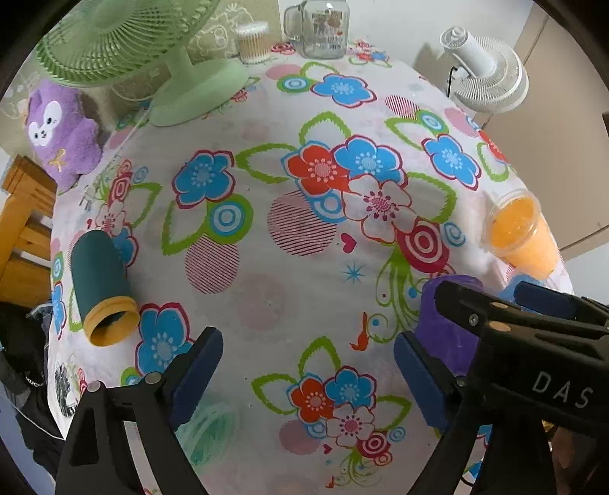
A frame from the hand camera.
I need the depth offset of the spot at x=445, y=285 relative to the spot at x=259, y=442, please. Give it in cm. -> -5.2cm
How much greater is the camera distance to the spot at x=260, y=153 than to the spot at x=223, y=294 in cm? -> 3.5cm
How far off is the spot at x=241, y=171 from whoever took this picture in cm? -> 22.0cm
